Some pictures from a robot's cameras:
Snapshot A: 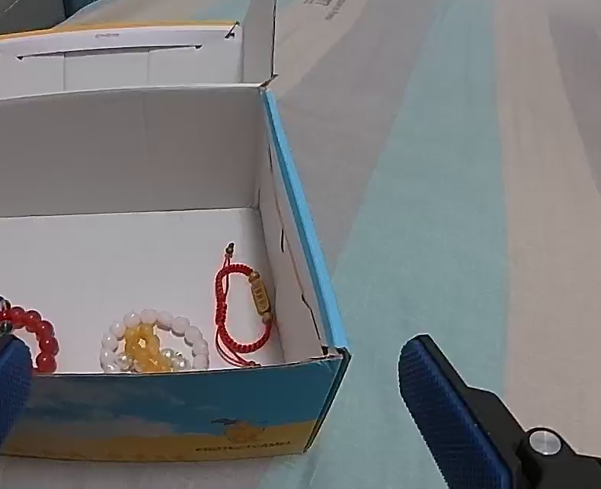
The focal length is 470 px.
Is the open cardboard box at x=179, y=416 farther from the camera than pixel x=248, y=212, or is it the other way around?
pixel x=248, y=212
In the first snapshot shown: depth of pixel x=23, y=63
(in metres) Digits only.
0.482
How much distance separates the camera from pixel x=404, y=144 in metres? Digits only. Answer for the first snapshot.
0.534
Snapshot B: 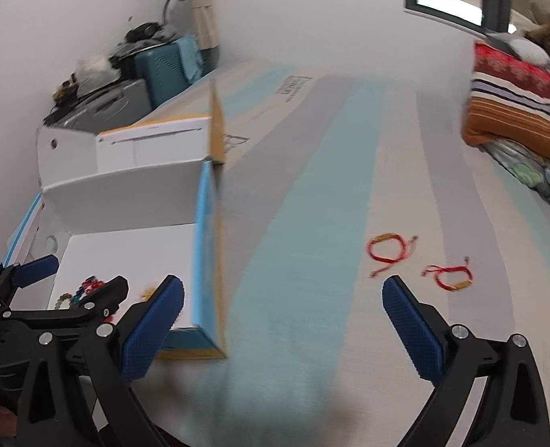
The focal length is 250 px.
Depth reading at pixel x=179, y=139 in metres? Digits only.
0.519
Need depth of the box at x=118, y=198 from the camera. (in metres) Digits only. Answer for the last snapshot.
0.339
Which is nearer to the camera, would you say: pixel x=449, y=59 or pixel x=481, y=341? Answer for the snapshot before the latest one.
pixel x=481, y=341
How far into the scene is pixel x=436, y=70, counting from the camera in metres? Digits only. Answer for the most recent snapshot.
0.795
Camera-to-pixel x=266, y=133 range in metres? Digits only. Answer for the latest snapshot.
0.644
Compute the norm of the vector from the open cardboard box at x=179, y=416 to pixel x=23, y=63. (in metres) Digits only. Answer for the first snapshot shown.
0.506
